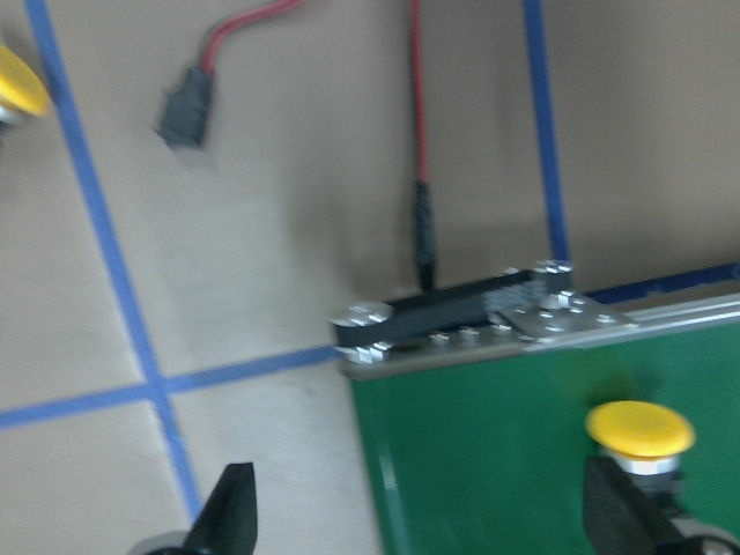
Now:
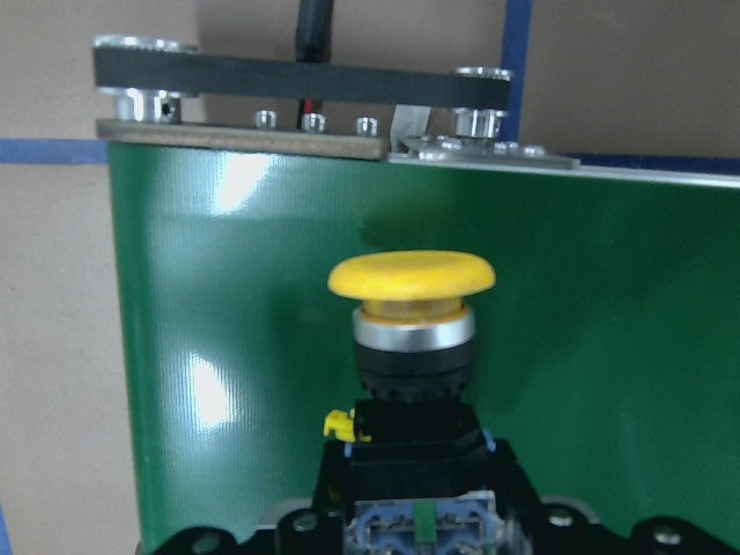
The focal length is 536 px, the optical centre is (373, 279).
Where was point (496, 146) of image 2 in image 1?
[573, 311]
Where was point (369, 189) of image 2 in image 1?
[522, 370]
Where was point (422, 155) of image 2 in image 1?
[546, 339]
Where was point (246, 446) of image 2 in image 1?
out of view
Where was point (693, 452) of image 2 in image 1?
out of view
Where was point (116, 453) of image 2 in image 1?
out of view
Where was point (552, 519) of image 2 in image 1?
on the gripper
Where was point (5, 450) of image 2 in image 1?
out of view
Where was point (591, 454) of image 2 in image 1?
out of view
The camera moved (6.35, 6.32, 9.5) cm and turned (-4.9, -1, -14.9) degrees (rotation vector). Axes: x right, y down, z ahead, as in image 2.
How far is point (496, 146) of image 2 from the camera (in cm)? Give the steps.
In image 1: (573, 311)
Lens distortion: small
With the camera's turn undone = (573, 311) rotated by (4.9, 1, 14.9) degrees = (573, 317)
Parallax in y = 317 - 146 = 171 px
Pixels from centre = 317 - 279 = 38 px
Depth = (focal length * move down - pixels from centre * move ahead) / parallax = (536 * 6.32 - 38 * 9.5) / 171 = (3387.52 - 361) / 171 = 3026.52 / 171 = 17.7 cm
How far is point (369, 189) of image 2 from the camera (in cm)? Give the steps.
In image 1: (522, 370)
Lens distortion: small
With the camera's turn undone = (522, 370) rotated by (4.9, 1, 14.9) degrees = (508, 360)
Parallax in y = 360 - 189 = 171 px
Pixels from centre = 360 - 279 = 81 px
Depth = (focal length * move down - pixels from centre * move ahead) / parallax = (536 * 6.32 - 81 * 9.5) / 171 = (3387.52 - 769.5) / 171 = 2618.02 / 171 = 15.3 cm
